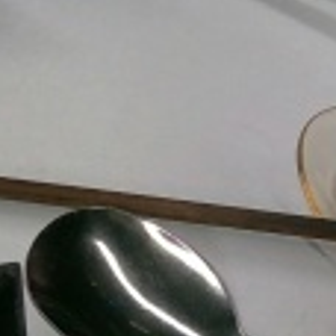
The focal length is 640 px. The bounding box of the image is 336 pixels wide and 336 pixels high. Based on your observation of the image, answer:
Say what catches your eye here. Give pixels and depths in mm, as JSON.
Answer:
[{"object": "dark chopstick", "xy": [119, 198], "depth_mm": 170}, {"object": "metal spoon", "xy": [128, 287], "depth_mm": 144}]

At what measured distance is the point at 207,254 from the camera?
16.2 centimetres

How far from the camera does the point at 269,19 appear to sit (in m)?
0.230

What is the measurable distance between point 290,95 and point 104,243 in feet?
0.268

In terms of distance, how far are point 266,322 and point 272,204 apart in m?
0.036

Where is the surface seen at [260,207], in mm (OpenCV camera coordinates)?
(25, 11, 168)

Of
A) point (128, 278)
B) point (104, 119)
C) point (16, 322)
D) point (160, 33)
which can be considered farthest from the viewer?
point (160, 33)

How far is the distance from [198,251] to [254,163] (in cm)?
3.3

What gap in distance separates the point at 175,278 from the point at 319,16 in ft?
0.396

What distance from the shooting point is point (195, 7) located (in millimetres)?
246

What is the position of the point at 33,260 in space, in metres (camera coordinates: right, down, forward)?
(-0.029, 0.021, 0.148)

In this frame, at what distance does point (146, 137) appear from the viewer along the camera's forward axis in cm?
20.0

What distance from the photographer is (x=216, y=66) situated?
0.711 feet

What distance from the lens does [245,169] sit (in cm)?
18.0

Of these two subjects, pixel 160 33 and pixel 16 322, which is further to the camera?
pixel 160 33

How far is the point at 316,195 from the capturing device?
167 millimetres

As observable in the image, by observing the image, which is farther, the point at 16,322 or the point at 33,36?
the point at 33,36

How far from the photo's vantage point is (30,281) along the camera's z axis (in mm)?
145
